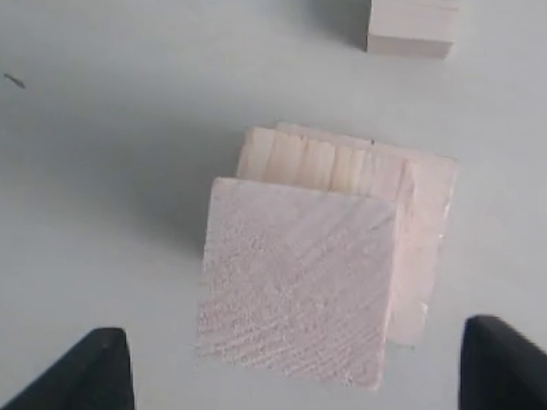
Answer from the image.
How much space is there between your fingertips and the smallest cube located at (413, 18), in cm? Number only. 23.7
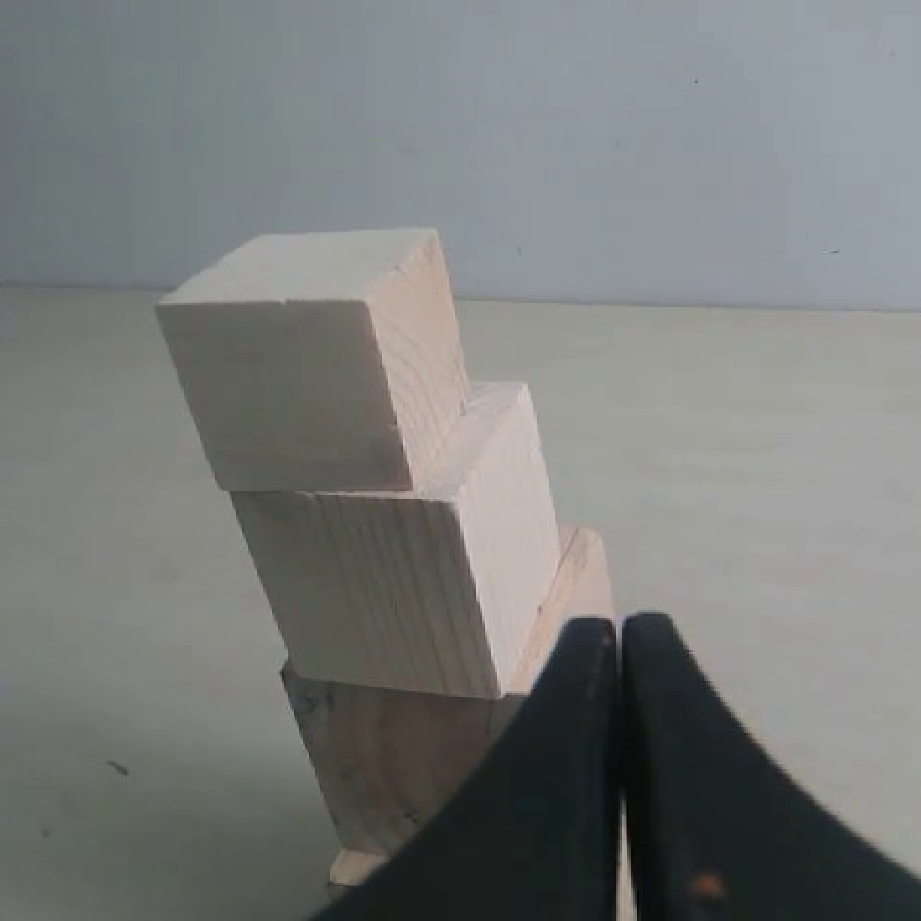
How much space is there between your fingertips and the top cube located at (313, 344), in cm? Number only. 8.2
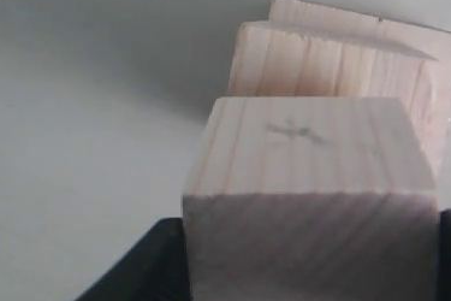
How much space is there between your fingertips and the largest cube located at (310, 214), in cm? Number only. 1.4
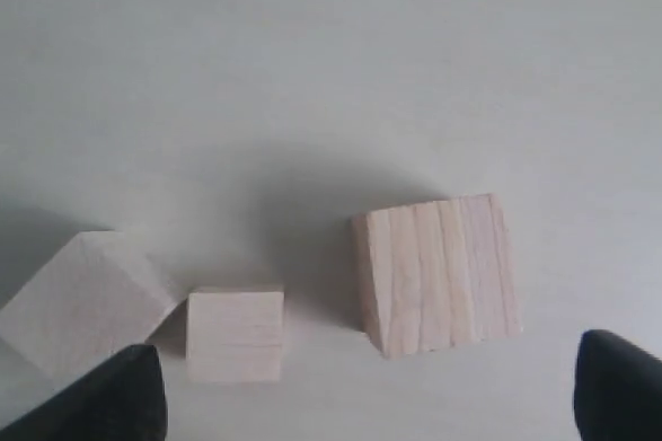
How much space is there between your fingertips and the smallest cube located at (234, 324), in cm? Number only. 13.4
